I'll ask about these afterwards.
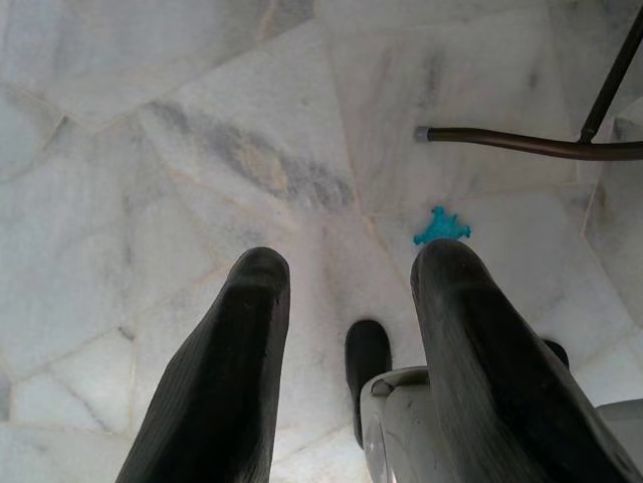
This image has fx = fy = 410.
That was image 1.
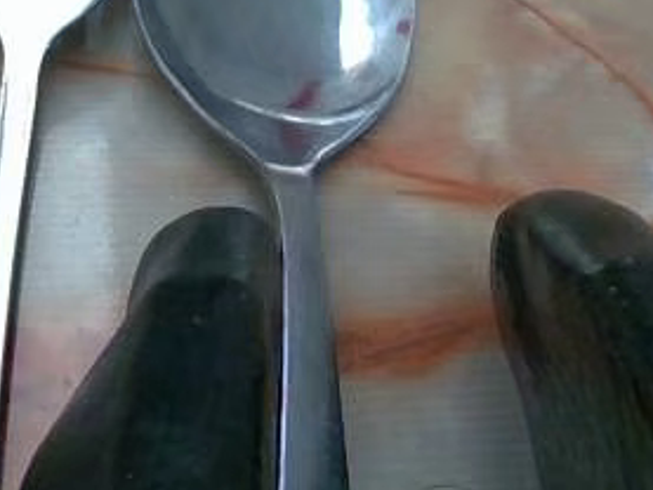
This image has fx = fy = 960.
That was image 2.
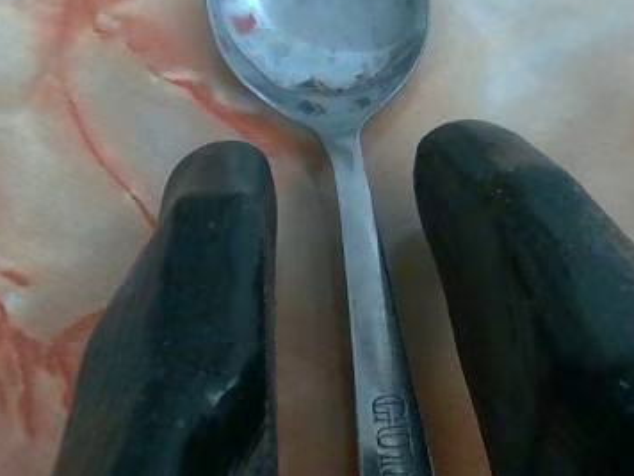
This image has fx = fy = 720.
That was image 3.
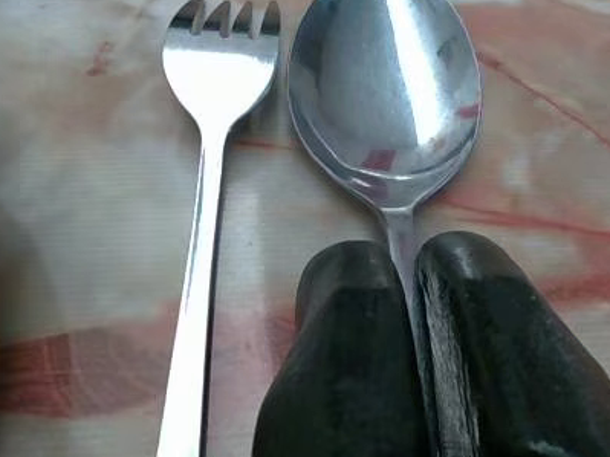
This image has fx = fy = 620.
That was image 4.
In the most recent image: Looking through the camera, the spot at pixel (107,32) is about 149 mm away.
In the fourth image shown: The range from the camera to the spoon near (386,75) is 137 mm.
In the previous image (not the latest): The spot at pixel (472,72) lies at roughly 127 mm from the camera.
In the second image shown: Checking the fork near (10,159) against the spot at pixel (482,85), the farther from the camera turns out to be the spot at pixel (482,85).
